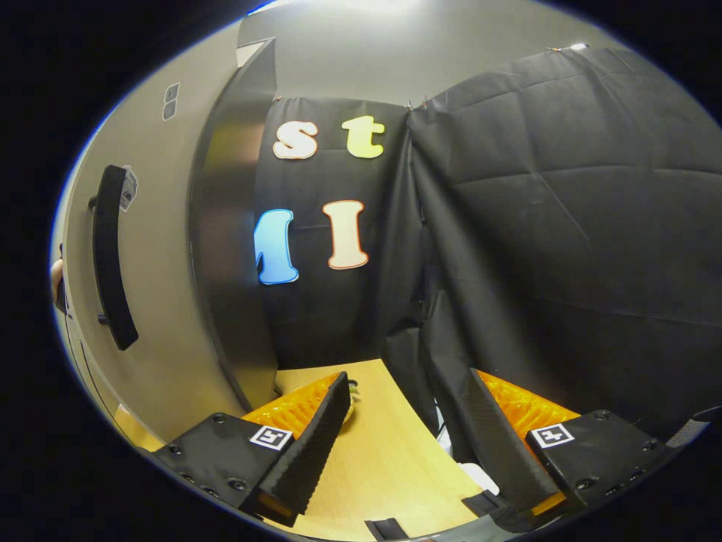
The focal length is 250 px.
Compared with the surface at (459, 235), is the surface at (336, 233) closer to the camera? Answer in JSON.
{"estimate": false}
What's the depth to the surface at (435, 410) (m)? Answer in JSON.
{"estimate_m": 0.922}
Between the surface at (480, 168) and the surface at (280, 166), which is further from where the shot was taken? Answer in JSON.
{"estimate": "surface at (280, 166)"}
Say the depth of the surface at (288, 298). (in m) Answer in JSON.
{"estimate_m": 0.922}
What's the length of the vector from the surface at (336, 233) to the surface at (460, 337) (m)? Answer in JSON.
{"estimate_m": 0.679}
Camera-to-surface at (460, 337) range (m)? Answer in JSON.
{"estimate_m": 0.819}
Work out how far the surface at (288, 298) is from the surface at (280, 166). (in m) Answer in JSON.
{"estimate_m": 0.598}
